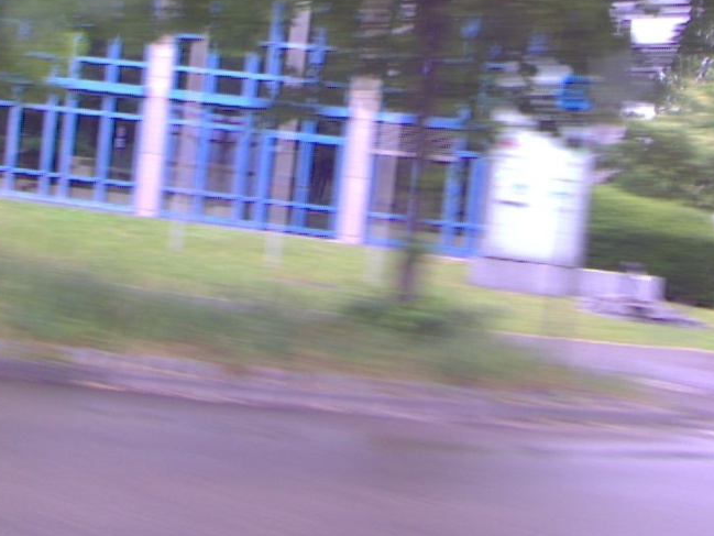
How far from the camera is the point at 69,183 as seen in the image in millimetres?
30740

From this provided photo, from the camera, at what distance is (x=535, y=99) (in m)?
12.8

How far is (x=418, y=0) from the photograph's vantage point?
11.7m

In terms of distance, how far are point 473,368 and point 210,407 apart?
8.44ft

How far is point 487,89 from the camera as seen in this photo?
42.2 feet

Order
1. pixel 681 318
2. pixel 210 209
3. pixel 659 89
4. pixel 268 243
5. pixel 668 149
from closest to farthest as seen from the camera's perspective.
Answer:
pixel 659 89, pixel 681 318, pixel 268 243, pixel 668 149, pixel 210 209

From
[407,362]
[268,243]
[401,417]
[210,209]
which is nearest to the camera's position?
[401,417]

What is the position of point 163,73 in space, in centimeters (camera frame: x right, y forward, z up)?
(-523, 2988, 512)

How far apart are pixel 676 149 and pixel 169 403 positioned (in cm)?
2051

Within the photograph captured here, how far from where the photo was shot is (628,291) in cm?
2215

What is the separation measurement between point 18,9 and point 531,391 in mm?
6332

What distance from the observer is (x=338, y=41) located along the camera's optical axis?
43.0ft

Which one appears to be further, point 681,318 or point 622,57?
point 681,318

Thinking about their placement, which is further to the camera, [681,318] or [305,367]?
[681,318]

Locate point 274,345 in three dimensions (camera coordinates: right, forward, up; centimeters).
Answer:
(-74, 1003, -68)

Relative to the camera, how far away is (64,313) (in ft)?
32.7

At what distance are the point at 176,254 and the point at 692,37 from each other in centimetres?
1281

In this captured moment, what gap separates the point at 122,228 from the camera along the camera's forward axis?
2453 cm

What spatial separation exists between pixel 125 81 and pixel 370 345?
845 inches

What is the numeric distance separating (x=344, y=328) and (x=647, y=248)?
45.6 feet

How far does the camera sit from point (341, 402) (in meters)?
9.61

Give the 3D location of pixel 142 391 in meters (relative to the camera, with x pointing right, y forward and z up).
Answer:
(-1.81, 9.40, -1.01)

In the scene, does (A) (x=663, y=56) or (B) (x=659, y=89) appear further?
(A) (x=663, y=56)
